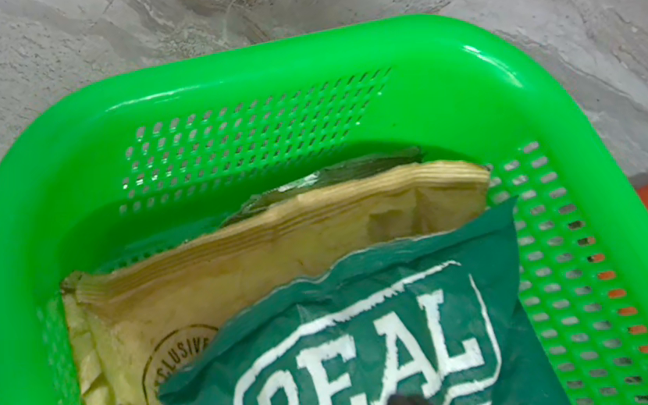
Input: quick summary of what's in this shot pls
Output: A bright green plastic basket on a grey marbled surface, holding a dark green bag with white REAL lettering in front of a tan-gold bag.
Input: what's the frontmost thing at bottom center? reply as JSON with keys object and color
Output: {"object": "bag", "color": "dark green"}
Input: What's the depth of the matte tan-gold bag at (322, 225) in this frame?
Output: The camera is 25.3 cm from the matte tan-gold bag at (322, 225).
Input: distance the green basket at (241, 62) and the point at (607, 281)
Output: About 17.7 cm apart.
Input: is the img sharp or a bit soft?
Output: It's a bit soft, though the large lettering is still readable.
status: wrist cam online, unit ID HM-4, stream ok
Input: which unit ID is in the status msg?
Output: The unit ID is HM-4.
